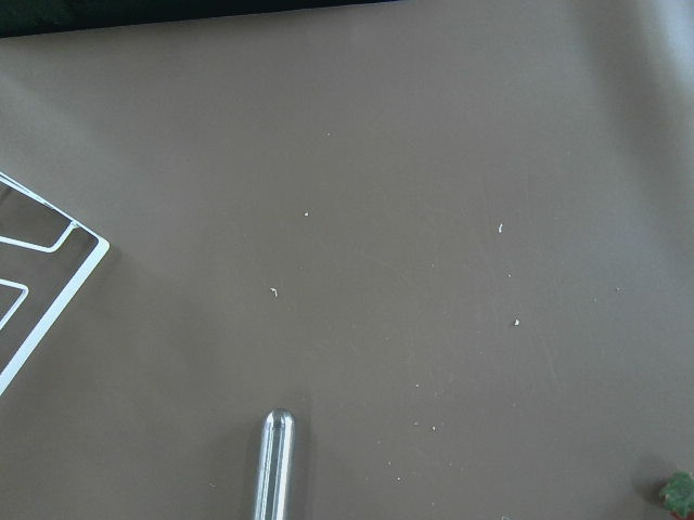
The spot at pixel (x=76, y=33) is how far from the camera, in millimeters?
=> 413
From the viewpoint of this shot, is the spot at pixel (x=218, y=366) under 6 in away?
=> No.
